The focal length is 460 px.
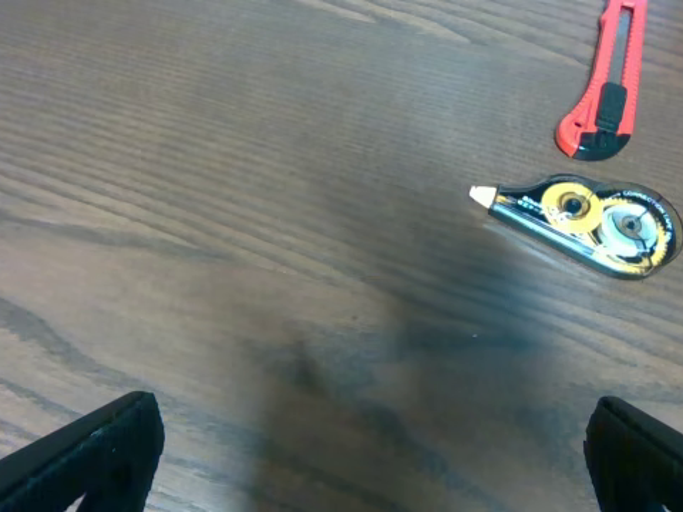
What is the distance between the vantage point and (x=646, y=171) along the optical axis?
263 millimetres

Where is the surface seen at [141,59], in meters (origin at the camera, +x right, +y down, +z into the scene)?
(-0.142, -0.140, 0.338)

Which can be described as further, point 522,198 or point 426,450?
point 522,198

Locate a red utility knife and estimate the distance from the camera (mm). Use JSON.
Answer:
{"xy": [608, 86], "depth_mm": 283}

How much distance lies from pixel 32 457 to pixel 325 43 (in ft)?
1.071

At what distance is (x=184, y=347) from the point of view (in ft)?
0.744

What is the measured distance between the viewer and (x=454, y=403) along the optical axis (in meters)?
0.205

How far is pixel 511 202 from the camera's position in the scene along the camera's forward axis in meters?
0.247

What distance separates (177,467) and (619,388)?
0.655 feet

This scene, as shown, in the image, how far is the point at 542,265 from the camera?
0.236m

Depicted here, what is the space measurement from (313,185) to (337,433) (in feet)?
0.453

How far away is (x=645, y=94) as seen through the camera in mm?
295

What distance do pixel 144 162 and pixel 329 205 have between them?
118mm

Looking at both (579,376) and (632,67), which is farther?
(632,67)

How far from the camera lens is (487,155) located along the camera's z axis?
10.85 inches

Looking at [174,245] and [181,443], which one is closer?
[181,443]

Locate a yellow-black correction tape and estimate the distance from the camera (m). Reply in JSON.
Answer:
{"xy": [594, 225], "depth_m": 0.235}

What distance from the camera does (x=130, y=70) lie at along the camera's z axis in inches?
13.07

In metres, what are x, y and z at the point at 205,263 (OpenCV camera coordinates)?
(-0.071, 0.004, 0.249)
